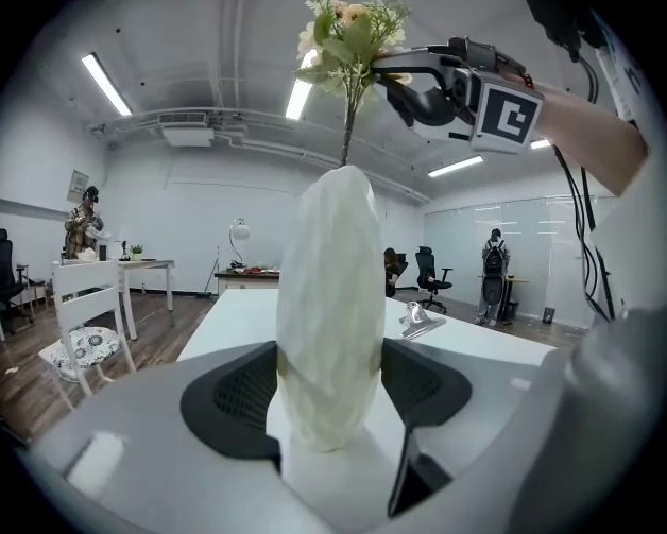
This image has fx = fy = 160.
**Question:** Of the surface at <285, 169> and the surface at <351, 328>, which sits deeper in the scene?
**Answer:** surface at <285, 169>

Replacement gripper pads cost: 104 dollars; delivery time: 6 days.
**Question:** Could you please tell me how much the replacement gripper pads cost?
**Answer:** The replacement gripper pads cost 104 dollars.

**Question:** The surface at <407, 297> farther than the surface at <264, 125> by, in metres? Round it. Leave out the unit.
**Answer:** 1.4

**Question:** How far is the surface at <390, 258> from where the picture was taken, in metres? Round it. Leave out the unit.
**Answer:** 2.5

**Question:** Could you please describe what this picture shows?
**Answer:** A gripper's black jaws are around a tall white vase on a white table, while another gripper device on a person's arm holds a bunch of artificial-looking flowers above it in a large white room.

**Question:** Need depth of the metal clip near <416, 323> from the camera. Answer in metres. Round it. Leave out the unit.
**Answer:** 0.3

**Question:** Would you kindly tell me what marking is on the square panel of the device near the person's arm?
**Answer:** It has a black-and-white square marker pattern.

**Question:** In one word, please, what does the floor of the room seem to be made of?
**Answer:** Wood

